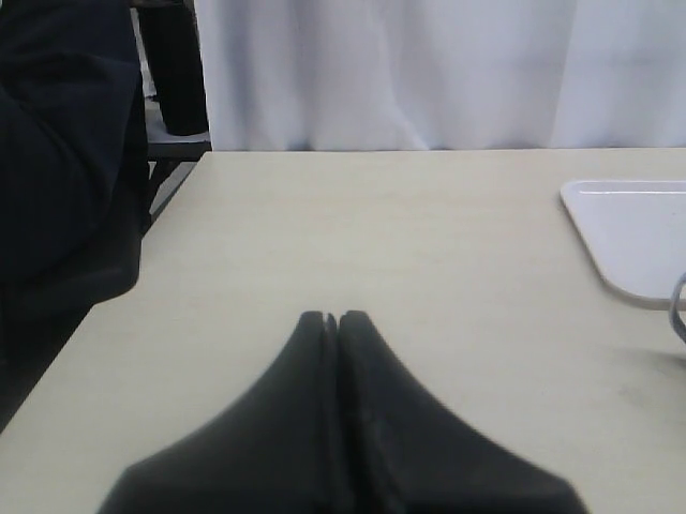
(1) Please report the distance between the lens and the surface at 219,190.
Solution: 0.604 metres, roughly.
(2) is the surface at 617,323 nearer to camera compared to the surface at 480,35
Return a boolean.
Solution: True
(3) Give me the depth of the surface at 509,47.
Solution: 0.589 metres, roughly.
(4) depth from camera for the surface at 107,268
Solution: I'd estimate 0.442 metres.
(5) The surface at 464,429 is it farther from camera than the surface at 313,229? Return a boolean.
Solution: False
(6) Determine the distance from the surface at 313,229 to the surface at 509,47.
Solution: They're about 0.302 metres apart.
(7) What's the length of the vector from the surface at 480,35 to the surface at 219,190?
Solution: About 0.338 metres apart.
